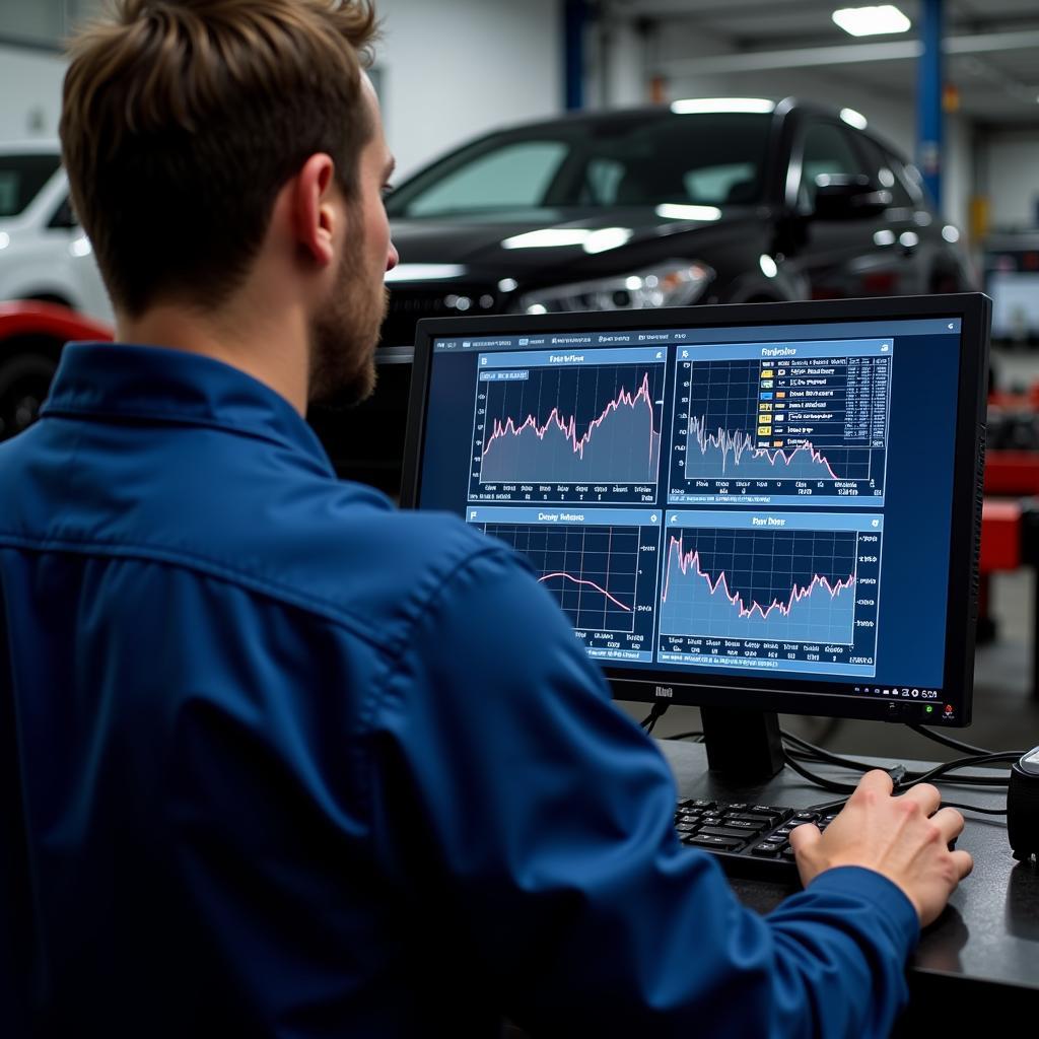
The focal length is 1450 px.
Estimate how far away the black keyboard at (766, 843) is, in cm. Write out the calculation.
Edges: (675, 814), (830, 822)
Actual span: about 14.3 cm
Apparent span = sqrt((830 - 675)^2 + (822 - 814)^2) = 155 px
Distance = focal length * actual span / apparent span = 1450 * 14.3 / 155 = 133.8 cm
